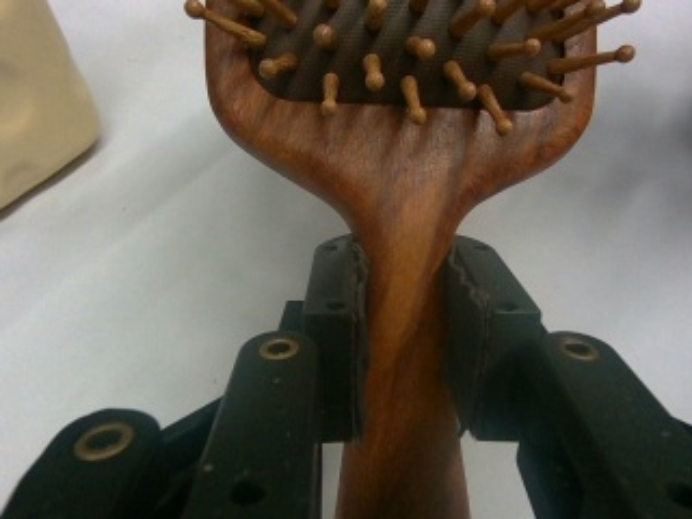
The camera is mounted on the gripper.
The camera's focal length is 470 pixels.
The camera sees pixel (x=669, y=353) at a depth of 17 cm.
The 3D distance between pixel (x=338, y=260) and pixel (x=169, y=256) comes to 12 cm.
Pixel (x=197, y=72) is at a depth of 26 cm.
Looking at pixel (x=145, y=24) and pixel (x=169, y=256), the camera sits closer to pixel (x=169, y=256).
